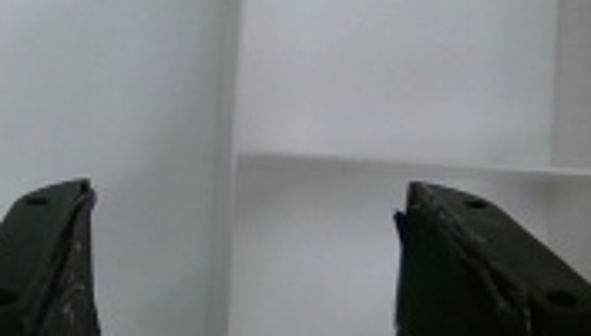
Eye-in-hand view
What distance separates the white divided tray @ (48, 5) from the camera? Tell me briefly.
Roughly 157 mm from the viewpoint.
Point (135, 1) is how far from the white divided tray @ (48, 5)? Tell me briefly.
Approximately 19 mm.
Please report the distance between the lens and point (230, 277). Tell me briefly.
About 156 mm from the camera.
Along the viewing direction, how far away is point (532, 126)? Tell me briefly.
About 175 mm.
Tell me how far into the scene point (240, 277) sits, measured from the camera. Tell me briefly.
162 mm or so.
